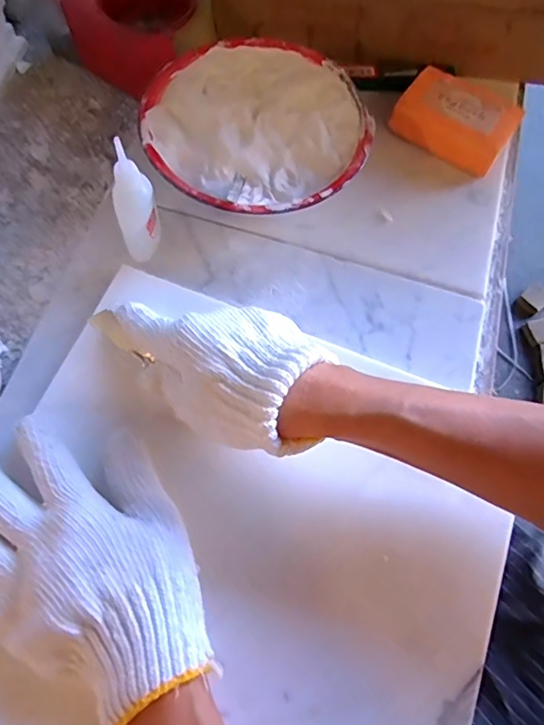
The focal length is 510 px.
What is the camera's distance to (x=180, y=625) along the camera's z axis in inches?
9.74

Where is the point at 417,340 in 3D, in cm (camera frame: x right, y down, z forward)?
(10.6, -1.6, 37.3)

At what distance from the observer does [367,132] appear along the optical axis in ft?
1.240

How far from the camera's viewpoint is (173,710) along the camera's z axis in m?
0.228

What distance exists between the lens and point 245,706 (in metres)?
0.274

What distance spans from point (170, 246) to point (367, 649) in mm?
300

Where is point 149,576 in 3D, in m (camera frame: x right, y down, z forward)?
(-0.061, 0.107, 0.255)

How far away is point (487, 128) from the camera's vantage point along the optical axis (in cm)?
41.2

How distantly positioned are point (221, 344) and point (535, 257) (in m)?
1.307

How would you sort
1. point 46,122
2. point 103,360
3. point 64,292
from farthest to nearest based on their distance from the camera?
point 46,122
point 64,292
point 103,360

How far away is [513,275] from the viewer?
1.313 meters

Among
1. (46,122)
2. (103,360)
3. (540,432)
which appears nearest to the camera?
(540,432)

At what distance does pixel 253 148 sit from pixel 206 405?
0.207 m

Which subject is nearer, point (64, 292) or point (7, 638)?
point (7, 638)

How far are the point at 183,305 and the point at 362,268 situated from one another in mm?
141

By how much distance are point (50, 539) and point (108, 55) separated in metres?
0.390

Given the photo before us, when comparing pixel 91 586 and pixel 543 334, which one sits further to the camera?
pixel 543 334

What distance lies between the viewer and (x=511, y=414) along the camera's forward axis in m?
0.250

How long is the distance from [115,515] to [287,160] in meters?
0.270

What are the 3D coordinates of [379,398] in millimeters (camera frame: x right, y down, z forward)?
(53, 18, 253)

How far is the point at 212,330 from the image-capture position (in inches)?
11.07

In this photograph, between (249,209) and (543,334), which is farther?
(543,334)

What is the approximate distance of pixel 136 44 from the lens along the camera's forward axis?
41.1 cm
